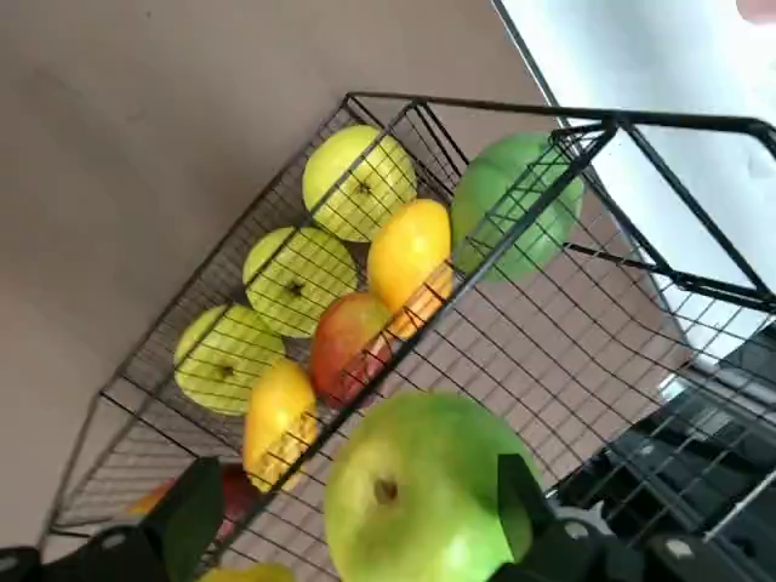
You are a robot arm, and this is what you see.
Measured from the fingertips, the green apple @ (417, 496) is 2.1 centimetres away.
